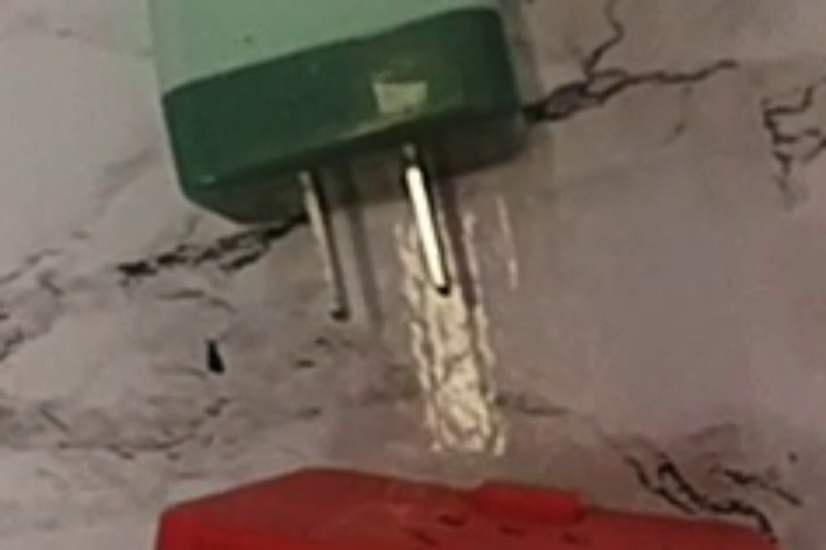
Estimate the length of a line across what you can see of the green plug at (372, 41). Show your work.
Physical size ≈ 4.0 cm
Opposite edges: (162, 98), (501, 7)
Apparent size = √((501 - 162)² + (98 - 7)²) = 351 px
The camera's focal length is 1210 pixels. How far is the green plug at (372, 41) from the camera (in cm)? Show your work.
Distance = focal length × physical size / apparent size = 1210 × 4.0 / 351 = 13.8 cm
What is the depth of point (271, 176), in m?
0.140
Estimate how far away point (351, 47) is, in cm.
13.5
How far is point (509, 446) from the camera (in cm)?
15.2
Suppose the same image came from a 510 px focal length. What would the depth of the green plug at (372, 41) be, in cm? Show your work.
Distance = focal length × physical size / apparent size = 510 × 4.0 / 351 = 5.8 cm
